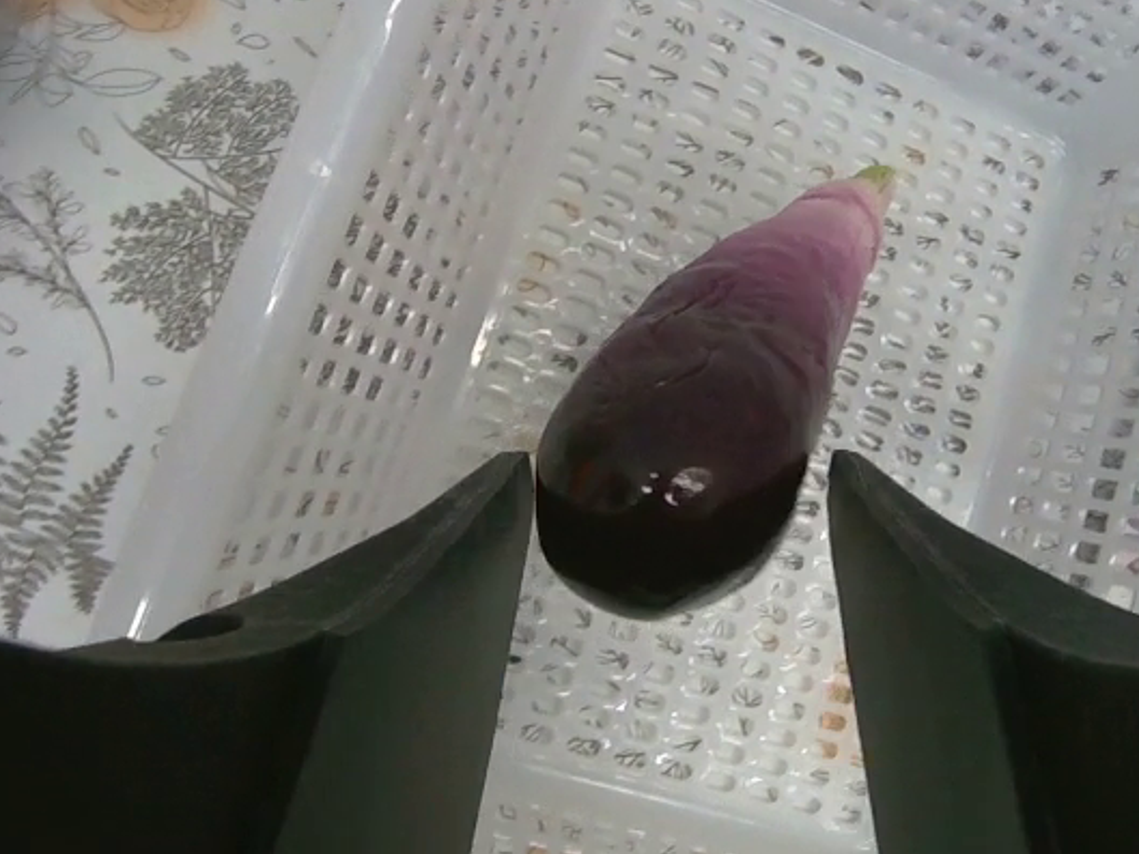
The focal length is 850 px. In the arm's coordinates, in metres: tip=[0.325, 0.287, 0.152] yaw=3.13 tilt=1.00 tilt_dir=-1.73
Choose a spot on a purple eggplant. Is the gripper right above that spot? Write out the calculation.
Purple eggplant: pixel (677, 442)
Where the gripper would land: (677, 473)
Error right in the picture ≈ -0.005 m
Error up in the picture ≈ 0.005 m
Picture right, in the arm's axes = (cos(yaw), sin(yaw)) = (cos(3.13), sin(3.13)) = (-1.000, 0.012)
Picture up, in the arm's axes = (-sin(yaw), cos(yaw)) = (-0.012, -1.000)
Move = error right × picture right + error up × picture up = -0.005 × (-1.000, 0.012) + 0.005 × (-0.012, -1.000) = (0.005, -0.005) m
Goal = tip + move = (0.325, 0.287) + (0.005, -0.005) = (0.330, 0.282) m
Length of the move = √(0.005² + (-0.005)²) = 0.007 m
Lined up (within 0.02 m)? 0.007 < 0.02, so yes
